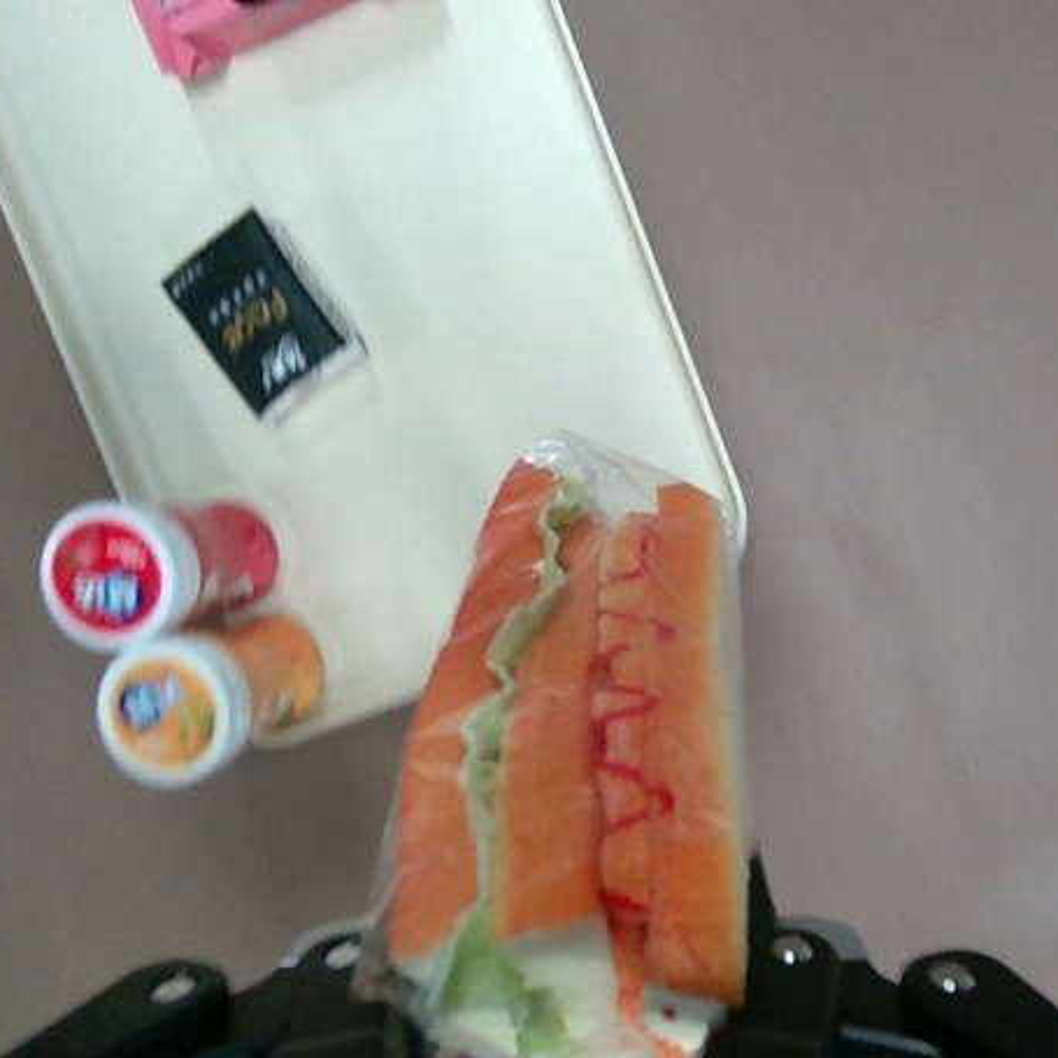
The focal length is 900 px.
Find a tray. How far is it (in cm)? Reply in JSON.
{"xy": [424, 149], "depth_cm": 38.9}
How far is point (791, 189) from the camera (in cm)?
38.0
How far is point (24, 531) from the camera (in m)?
0.426
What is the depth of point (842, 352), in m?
0.384
